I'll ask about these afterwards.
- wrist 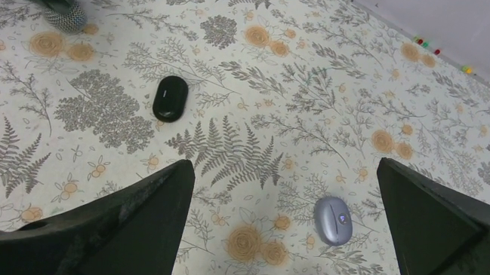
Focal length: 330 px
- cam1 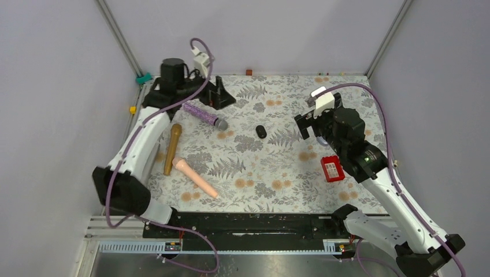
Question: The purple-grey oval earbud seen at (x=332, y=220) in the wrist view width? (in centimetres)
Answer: 4.8

